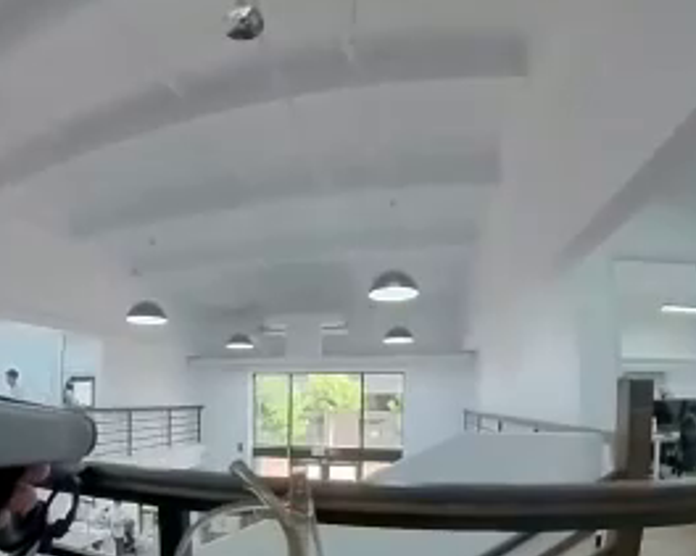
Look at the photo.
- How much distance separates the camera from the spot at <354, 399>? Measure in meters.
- Somewhere near 6.070 m.
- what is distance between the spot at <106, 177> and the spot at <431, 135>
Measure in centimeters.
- approx 349.7 cm
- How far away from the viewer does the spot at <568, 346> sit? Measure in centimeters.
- I'd say 304.9 cm.
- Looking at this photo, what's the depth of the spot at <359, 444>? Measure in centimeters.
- Its depth is about 585.6 cm.
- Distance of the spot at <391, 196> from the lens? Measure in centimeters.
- Looks like 480.0 cm.
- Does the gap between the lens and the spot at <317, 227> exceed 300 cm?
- Yes
